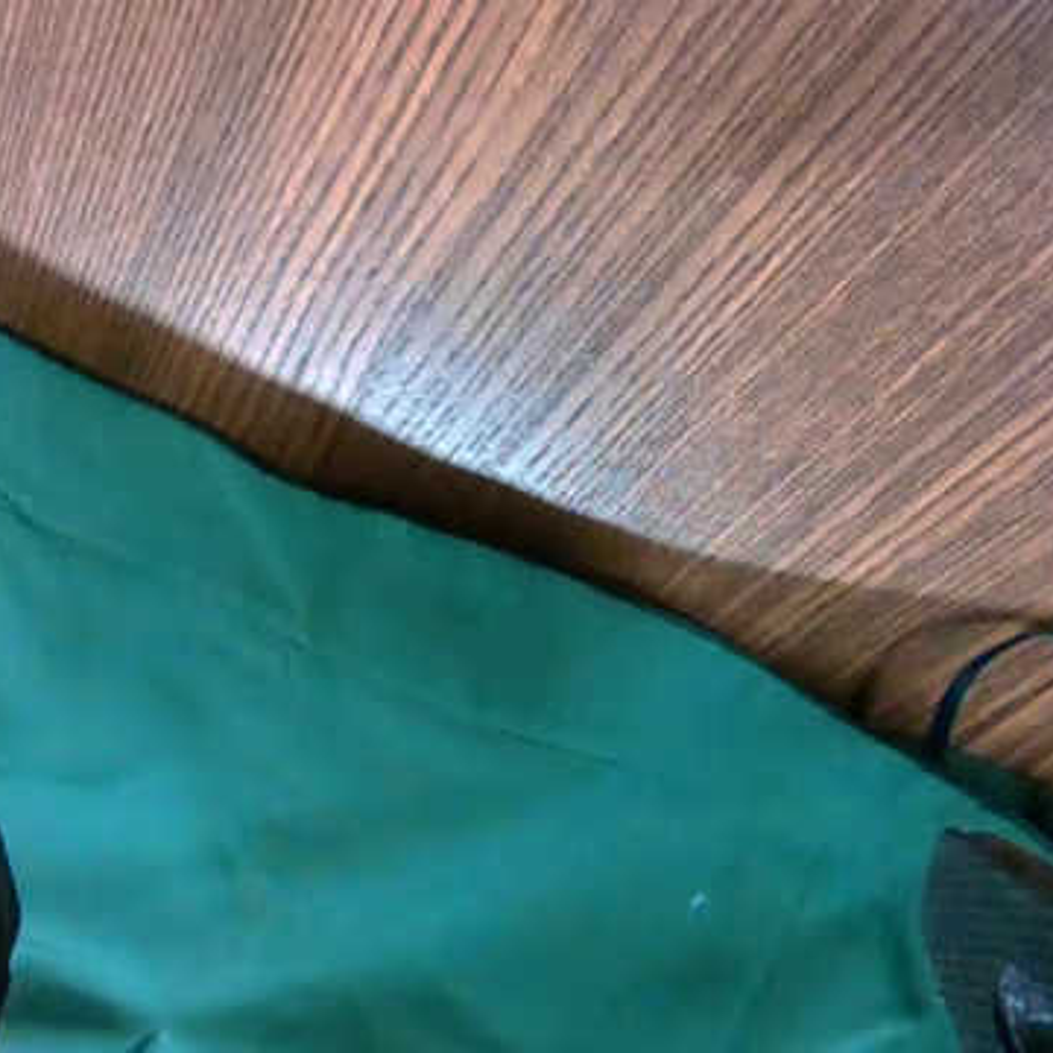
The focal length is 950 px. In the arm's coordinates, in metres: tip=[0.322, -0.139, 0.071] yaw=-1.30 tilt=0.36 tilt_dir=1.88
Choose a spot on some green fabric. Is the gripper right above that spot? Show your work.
Green fabric: at (419, 808)
Where the gripper would land: (658, 536)
Error right in the picture ≈ -0.047 m
Error up in the picture ≈ -0.075 m
Picture right, in the arm's axes = (cos(yaw), sin(yaw)) = (cos(-1.30), sin(-1.30)) = (0.267, -0.964)
Picture up, in the arm's axes = (-sin(yaw), cos(yaw)) = (0.964, 0.267)
Move = error right · picture right + error up · picture up = -0.047 · (0.267, -0.964) + (-0.075) · (0.964, 0.267) = (-0.085, 0.025) m
Target = tip + move = (0.322, -0.139) + (-0.085, 0.025) = (0.237, -0.114) m
Length of the move = √((-0.085)² + 0.025²) = 0.089 m
Lined up (within 0.02 m)? 0.089 ≥ 0.02, so no
